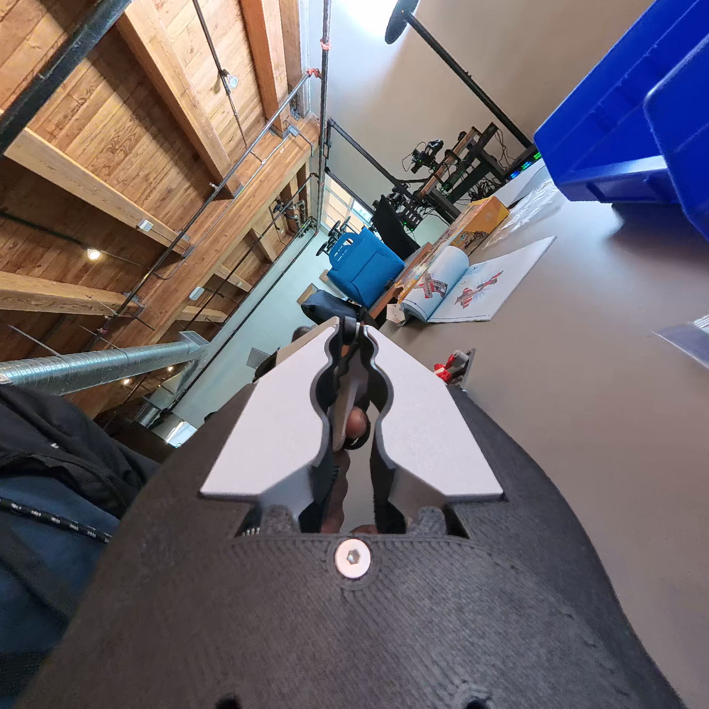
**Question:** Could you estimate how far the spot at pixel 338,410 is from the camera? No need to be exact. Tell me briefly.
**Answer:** 19 cm.

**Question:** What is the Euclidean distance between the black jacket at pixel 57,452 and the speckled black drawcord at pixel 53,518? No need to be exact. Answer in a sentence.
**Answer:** The distance is about 8 cm.

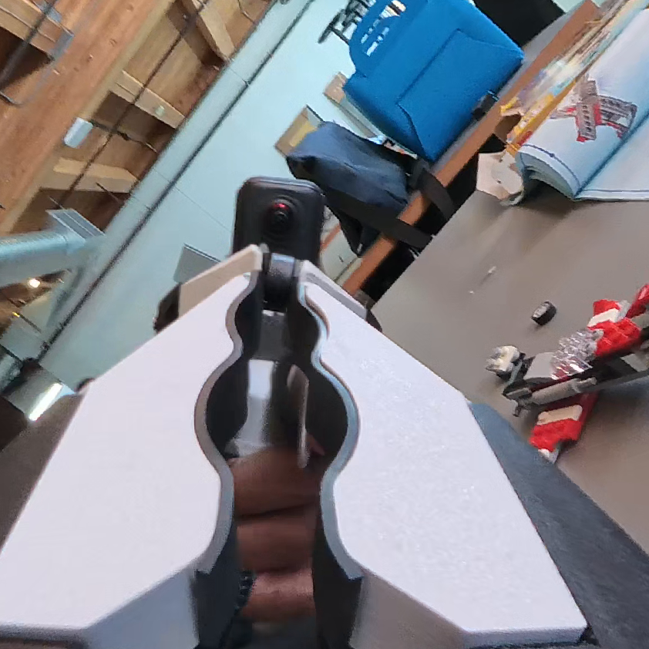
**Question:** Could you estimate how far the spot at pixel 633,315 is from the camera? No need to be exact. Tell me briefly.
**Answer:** 25 cm.

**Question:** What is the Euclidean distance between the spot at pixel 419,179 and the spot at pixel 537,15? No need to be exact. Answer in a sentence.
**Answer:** The distance is about 52 cm.

